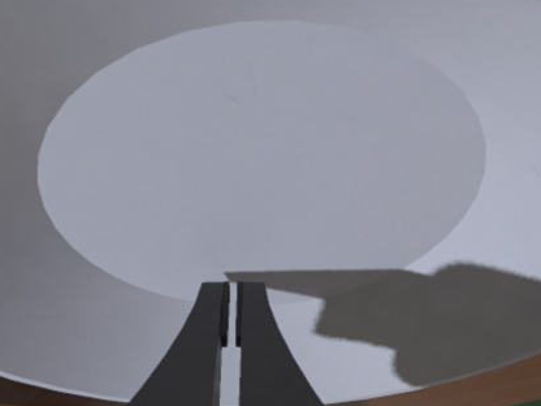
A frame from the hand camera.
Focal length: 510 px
Which one's further back, the point at [364, 309] or the plate near [243, 145]?
the point at [364, 309]
Depth reading at the point at [38, 250]?
10.2cm
Let me know the depth of the point at [433, 273].
11.9cm
